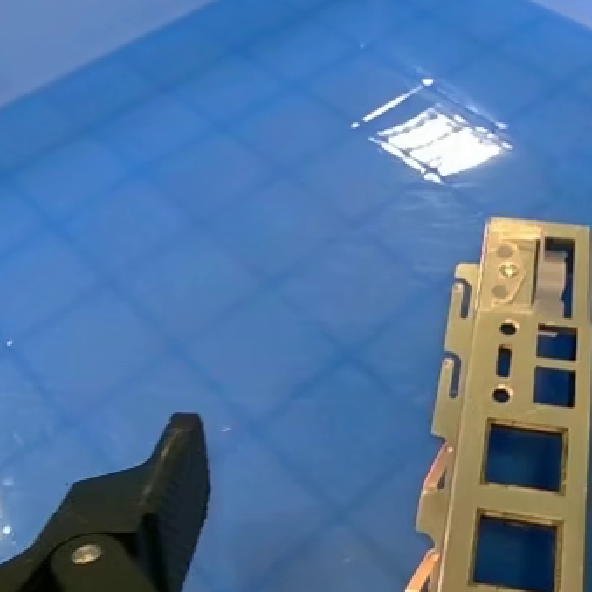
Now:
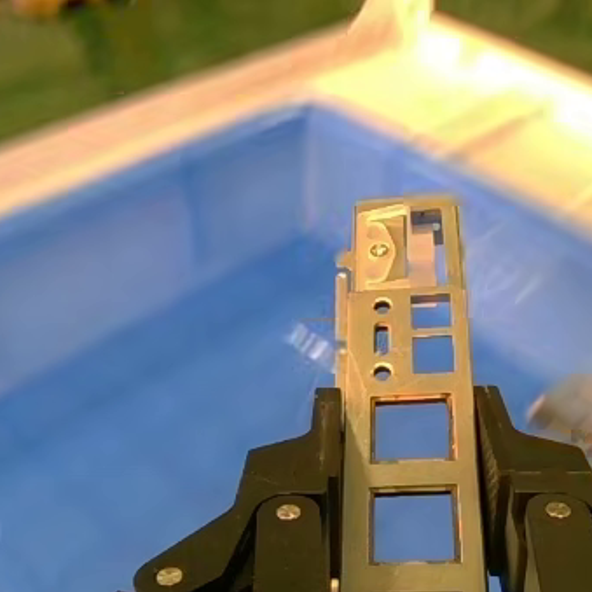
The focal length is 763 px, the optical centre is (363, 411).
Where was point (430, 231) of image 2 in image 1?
moved
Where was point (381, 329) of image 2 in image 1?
moved
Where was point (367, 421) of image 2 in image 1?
moved
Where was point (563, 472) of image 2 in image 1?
on the gripper
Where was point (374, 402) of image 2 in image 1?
moved
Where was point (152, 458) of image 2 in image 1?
[160, 195]
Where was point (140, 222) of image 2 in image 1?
out of view
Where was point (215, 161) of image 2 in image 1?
out of view
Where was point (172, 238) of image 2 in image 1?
out of view
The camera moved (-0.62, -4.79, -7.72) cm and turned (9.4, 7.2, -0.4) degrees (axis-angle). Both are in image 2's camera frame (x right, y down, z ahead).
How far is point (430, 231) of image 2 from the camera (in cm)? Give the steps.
Same point in image 1: it moved, so can't triangulate
Estimated depth ≈ 18.4 cm
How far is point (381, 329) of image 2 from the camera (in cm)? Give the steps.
Same point in image 1: it moved, so can't triangulate
Estimated depth ≈ 16.6 cm
